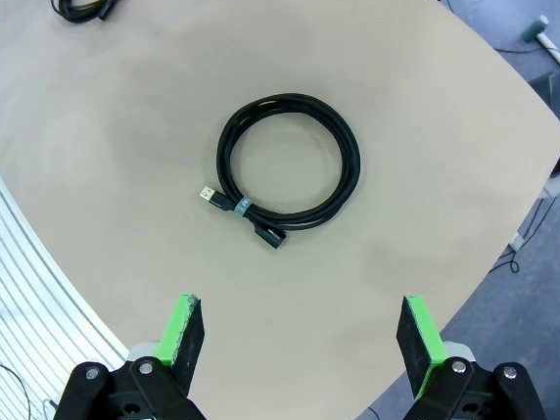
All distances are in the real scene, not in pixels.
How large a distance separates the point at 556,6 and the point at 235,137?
2142 millimetres

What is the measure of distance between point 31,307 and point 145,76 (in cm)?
47.4

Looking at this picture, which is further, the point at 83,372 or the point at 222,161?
the point at 222,161

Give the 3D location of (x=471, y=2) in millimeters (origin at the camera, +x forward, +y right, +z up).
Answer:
(1325, 915, 1010)

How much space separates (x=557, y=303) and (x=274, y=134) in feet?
4.95

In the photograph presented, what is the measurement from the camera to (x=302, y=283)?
37.0 cm

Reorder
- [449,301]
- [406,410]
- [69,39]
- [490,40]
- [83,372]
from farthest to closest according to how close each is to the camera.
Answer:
[490,40], [406,410], [69,39], [449,301], [83,372]

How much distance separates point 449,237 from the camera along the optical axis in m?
0.37

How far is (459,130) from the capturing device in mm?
377

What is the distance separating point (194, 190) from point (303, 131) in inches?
5.36

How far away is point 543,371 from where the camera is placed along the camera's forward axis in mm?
1133

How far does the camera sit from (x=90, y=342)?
51.9 centimetres

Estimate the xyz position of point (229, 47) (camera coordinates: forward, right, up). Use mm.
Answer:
(398, -62, 197)

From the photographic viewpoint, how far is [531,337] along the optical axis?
3.780 feet

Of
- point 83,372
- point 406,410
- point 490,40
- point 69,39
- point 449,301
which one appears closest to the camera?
point 83,372

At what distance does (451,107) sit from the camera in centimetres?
38.0

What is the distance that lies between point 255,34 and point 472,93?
279mm

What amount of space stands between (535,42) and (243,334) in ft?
6.14

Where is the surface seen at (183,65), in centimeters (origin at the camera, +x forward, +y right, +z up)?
(39.8, -11.9, 17.7)

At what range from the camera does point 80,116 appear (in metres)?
0.40

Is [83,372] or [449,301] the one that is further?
[449,301]

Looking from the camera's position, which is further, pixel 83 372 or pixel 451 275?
pixel 451 275

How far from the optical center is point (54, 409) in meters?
0.46
